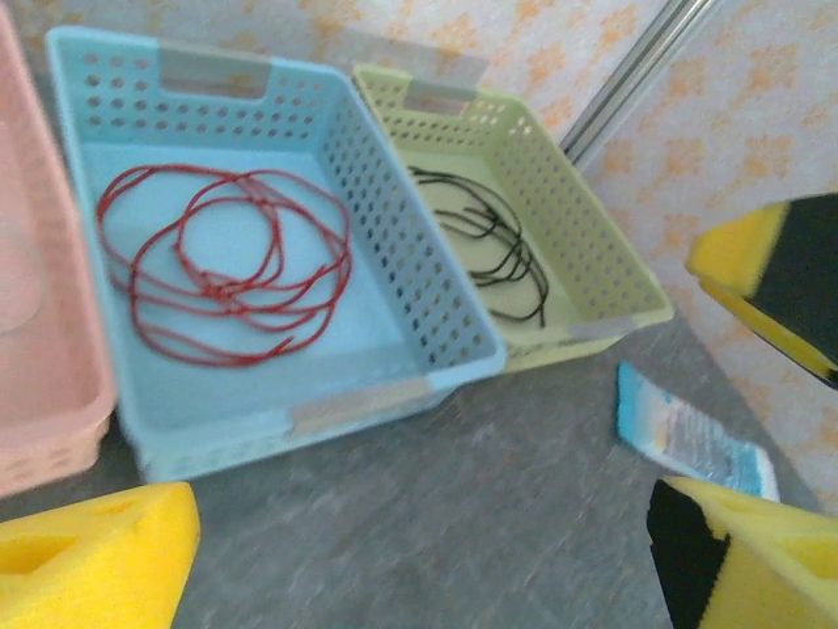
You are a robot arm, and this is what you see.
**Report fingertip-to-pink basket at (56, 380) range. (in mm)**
264 mm.

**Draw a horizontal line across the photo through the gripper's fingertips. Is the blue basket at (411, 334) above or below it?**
Above.

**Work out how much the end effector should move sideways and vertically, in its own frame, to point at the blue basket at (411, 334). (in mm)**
Left by 6 mm / down by 109 mm.

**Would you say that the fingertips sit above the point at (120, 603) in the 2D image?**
Yes.

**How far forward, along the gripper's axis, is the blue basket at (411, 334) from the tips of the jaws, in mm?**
272 mm.

